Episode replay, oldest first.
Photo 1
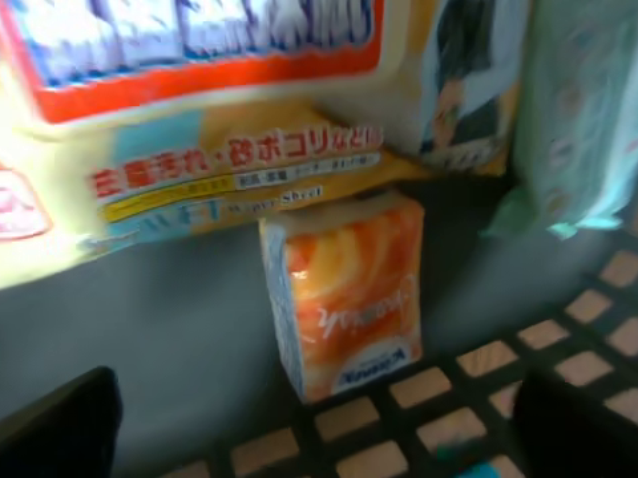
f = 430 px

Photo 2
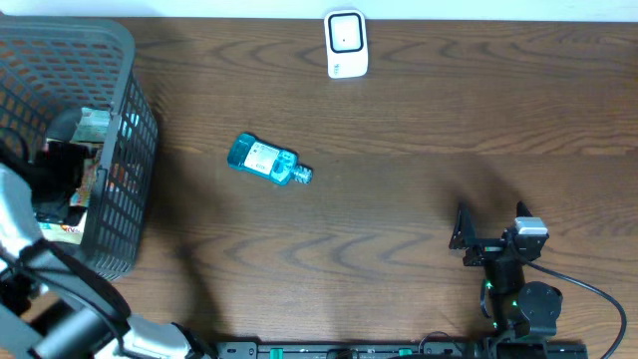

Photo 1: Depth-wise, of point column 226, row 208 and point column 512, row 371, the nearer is point column 226, row 208.
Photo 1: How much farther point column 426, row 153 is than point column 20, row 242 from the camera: 3 cm.
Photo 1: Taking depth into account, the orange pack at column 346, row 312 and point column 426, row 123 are 7 cm apart.
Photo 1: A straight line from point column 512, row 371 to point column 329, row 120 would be 15 cm long.
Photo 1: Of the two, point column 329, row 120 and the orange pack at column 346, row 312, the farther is the orange pack at column 346, row 312.
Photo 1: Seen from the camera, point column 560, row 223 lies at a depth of 17 cm.
